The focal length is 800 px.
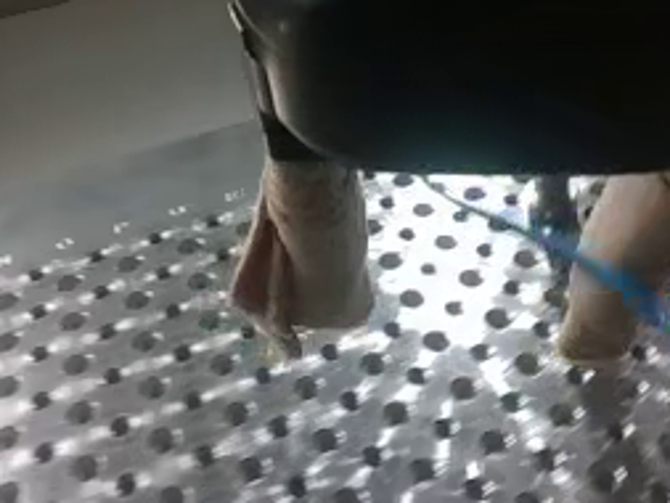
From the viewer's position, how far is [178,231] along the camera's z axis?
11.68 inches

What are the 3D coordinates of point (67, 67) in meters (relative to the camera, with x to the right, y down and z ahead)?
(-0.626, -0.435, 1.999)

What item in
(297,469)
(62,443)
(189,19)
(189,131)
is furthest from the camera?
(189,19)

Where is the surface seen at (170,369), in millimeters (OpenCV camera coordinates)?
(-48, 35, 245)

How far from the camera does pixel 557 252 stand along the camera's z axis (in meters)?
0.26

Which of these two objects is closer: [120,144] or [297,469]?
[297,469]

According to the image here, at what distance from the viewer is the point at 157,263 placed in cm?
28.4

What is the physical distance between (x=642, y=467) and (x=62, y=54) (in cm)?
207.0

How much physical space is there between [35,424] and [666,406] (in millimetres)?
174

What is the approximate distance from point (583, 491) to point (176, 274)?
15.2 centimetres

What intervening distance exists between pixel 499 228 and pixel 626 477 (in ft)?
0.34

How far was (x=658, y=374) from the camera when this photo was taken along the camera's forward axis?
0.21 meters

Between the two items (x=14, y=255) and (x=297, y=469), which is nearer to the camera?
(x=297, y=469)

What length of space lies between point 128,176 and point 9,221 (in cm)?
4.5

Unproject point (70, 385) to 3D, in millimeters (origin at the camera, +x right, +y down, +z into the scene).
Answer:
(-77, 39, 247)

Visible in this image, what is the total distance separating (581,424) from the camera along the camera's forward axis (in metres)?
0.20

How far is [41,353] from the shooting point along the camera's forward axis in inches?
10.34

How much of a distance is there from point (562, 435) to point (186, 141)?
206mm

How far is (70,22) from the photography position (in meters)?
2.20

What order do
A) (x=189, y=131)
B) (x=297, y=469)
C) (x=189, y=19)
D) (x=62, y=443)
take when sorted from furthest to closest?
(x=189, y=19) → (x=189, y=131) → (x=62, y=443) → (x=297, y=469)

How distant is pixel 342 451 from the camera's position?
21.3cm

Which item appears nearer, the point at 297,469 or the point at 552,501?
the point at 552,501

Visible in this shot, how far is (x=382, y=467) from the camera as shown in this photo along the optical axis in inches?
8.13
